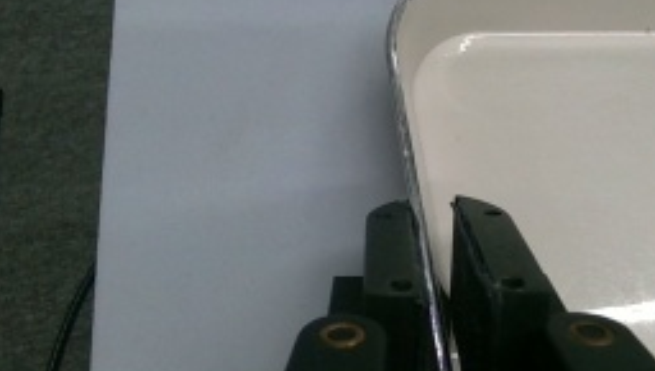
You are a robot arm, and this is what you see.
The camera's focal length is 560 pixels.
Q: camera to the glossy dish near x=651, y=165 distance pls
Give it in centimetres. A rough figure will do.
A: The glossy dish near x=651, y=165 sits 13 cm from the camera.
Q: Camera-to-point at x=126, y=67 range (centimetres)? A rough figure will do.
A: The point at x=126, y=67 sits 13 cm from the camera.
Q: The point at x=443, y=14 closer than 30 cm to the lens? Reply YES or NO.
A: YES
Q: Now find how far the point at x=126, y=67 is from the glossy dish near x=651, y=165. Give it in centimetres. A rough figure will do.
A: The real-world distance between the glossy dish near x=651, y=165 and the point at x=126, y=67 is approximately 12 cm.
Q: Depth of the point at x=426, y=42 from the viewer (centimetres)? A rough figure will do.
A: The point at x=426, y=42 lies at roughly 13 cm from the camera.
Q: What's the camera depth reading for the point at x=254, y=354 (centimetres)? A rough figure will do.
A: From the viewpoint of this photo, the point at x=254, y=354 is 10 cm away.
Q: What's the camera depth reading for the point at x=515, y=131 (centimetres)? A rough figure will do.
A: The point at x=515, y=131 appears at a camera distance of 13 cm.
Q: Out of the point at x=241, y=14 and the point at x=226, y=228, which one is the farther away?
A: Of the two, the point at x=241, y=14 and the point at x=226, y=228, the farther is the point at x=241, y=14.
